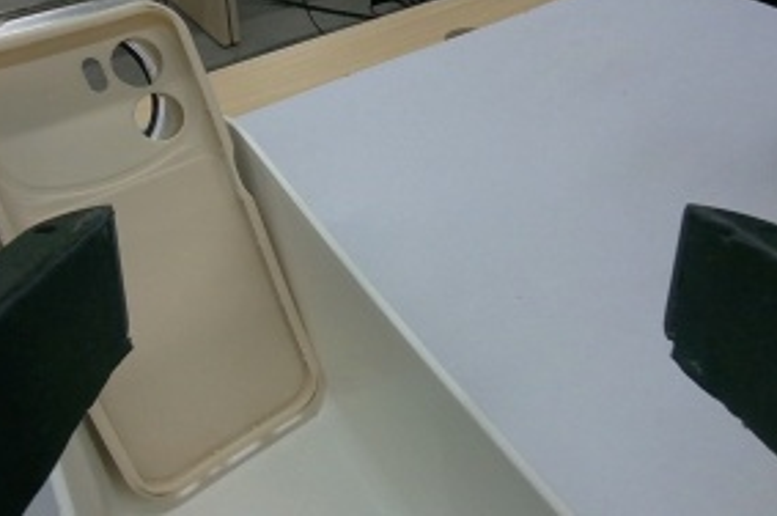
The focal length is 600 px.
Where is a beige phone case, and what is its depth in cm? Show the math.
Pixel: (138, 256)
Opposite edges: (44, 9), (220, 470)
Size in the image = √((220 − 44)² + (470 − 9)²) = 493 px
Physical size ≈ 17.7 cm
Depth = focal length × physical size / size in the image = 600 × 17.7 / 493 = 21.5 cm
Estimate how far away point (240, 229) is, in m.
0.230
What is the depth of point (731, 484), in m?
0.228
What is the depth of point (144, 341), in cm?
21.5
